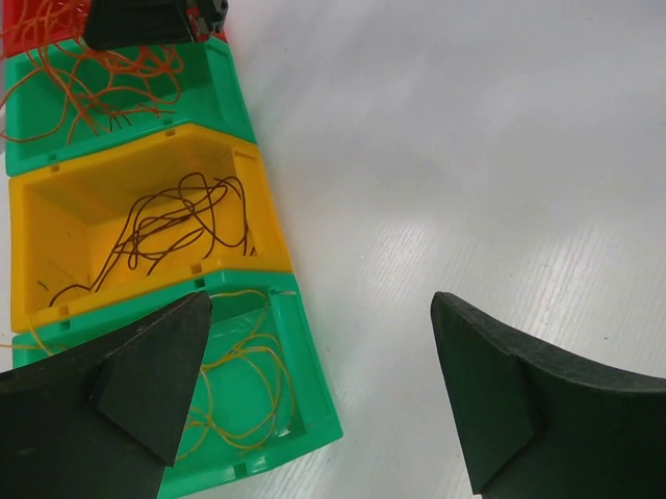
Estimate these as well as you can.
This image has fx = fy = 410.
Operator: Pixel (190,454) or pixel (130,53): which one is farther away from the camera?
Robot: That would be pixel (130,53).
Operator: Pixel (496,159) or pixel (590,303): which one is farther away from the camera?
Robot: That would be pixel (496,159).
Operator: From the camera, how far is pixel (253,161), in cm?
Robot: Roughly 33.4 cm from the viewpoint.
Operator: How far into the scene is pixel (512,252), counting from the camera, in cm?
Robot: I'd estimate 33.0 cm.
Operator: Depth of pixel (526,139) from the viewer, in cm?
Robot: The camera is 36.5 cm from pixel (526,139).
